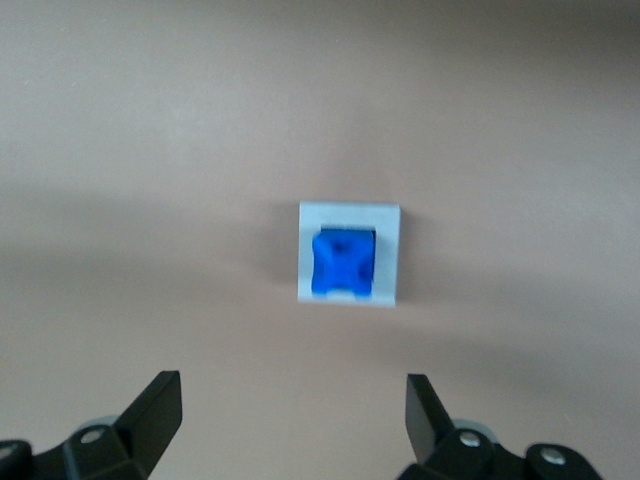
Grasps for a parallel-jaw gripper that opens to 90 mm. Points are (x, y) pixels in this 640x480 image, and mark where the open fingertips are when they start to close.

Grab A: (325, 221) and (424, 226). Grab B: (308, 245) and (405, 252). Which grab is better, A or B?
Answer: B

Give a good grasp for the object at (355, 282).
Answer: [[308, 259], [403, 256]]

